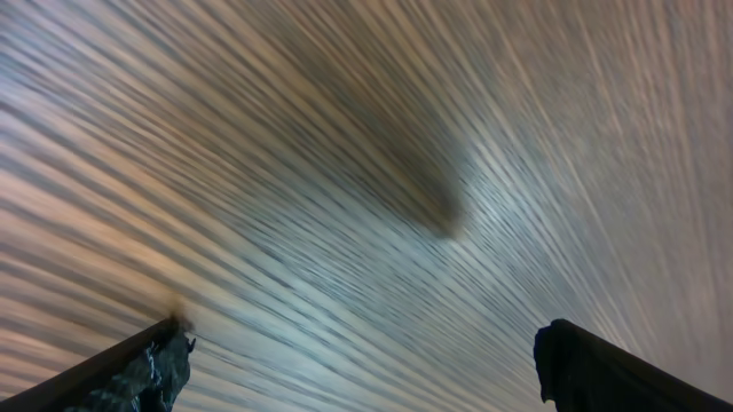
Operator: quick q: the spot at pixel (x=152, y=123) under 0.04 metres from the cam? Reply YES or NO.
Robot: NO
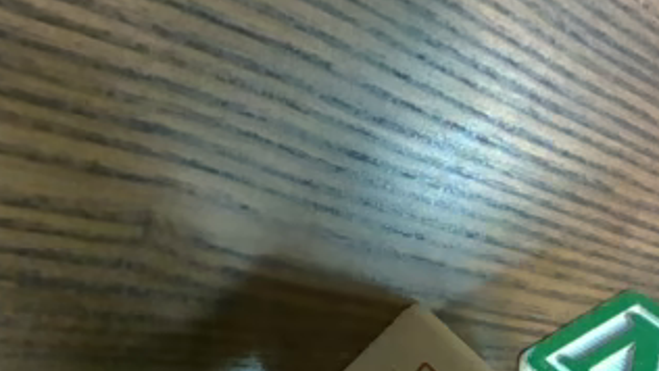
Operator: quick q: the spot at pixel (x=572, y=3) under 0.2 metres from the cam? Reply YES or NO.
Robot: YES
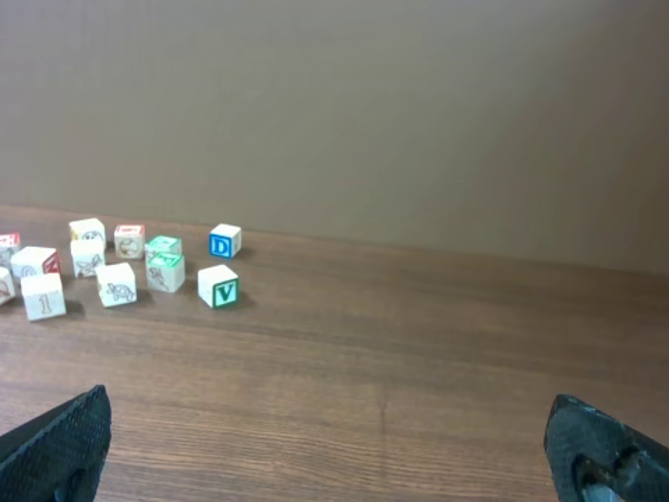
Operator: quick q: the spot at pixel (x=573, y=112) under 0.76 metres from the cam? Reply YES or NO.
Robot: YES
